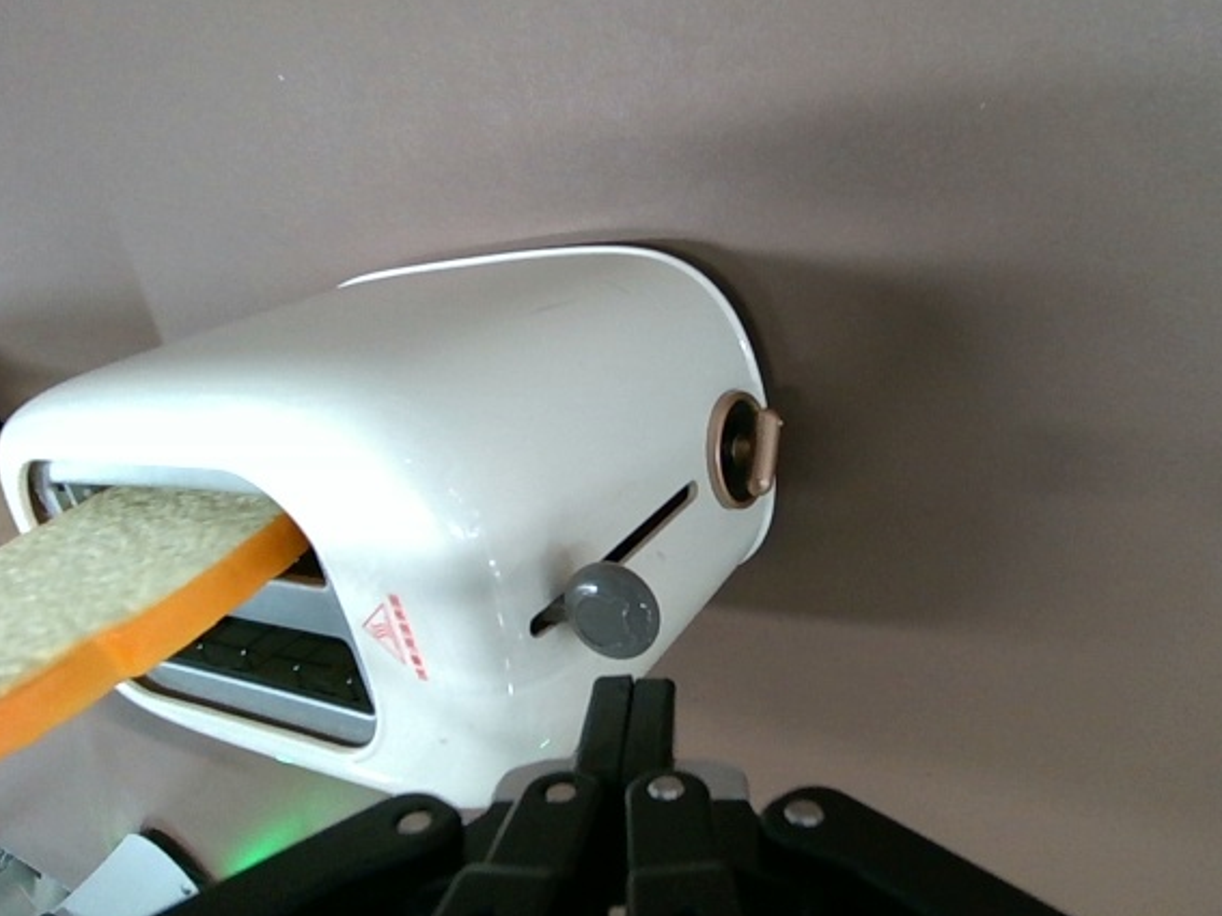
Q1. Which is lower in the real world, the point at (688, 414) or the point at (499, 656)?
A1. It's the point at (688, 414).

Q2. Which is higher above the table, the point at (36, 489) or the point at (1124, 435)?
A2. The point at (36, 489) is higher.

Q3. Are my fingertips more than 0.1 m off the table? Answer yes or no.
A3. yes

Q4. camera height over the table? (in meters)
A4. It's 0.269 m up.

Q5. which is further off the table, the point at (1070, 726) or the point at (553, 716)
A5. It's the point at (553, 716).

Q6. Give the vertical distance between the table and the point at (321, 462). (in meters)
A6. Its height is 0.159 m.

